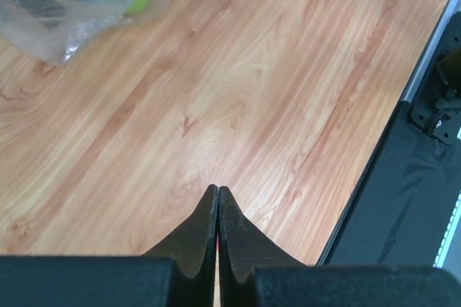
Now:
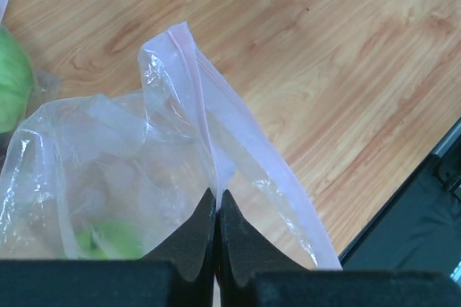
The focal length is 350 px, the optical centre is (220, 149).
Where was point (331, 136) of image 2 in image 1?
[296, 106]
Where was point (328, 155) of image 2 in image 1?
[297, 127]
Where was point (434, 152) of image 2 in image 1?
[403, 98]
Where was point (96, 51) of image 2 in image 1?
[24, 76]
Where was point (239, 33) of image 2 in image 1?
[175, 24]
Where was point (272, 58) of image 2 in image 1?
[215, 42]
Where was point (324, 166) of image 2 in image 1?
[297, 139]
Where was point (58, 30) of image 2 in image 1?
out of view
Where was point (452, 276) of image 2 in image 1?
[452, 218]
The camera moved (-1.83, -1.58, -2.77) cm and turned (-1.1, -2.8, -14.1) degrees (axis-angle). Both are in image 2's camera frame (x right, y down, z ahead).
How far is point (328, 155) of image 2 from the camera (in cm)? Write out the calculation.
Match in image 1: (297, 127)
Lens distortion: small
With the camera's turn undone = (297, 127) rotated by (1.1, 2.8, 14.1) degrees = (319, 142)
Parallax in y = 142 - 155 = -13 px
Pixels from centre = 142 - 149 = -7 px
Depth = (focal length * move down - pixels from centre * move ahead) / parallax = (350 * (-1.58) - (-7) * (-2.77)) / (-13) = (-553 - 19.39) / (-13) = -572.39 / (-13) = 44.0 cm
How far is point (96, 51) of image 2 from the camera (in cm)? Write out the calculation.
Match in image 1: (24, 76)
Lens distortion: small
With the camera's turn undone = (24, 76) rotated by (1.1, 2.8, 14.1) degrees = (69, 28)
Parallax in x = 69 - 96 = -27 px
Pixels from centre = 69 - 220 = -151 px
Depth = (focal length * move right - pixels from centre * move ahead) / parallax = (350 * (-1.83) - (-151) * (-2.77)) / (-27) = (-640.5 - 418.27) / (-27) = -1058.77 / (-27) = 39.2 cm
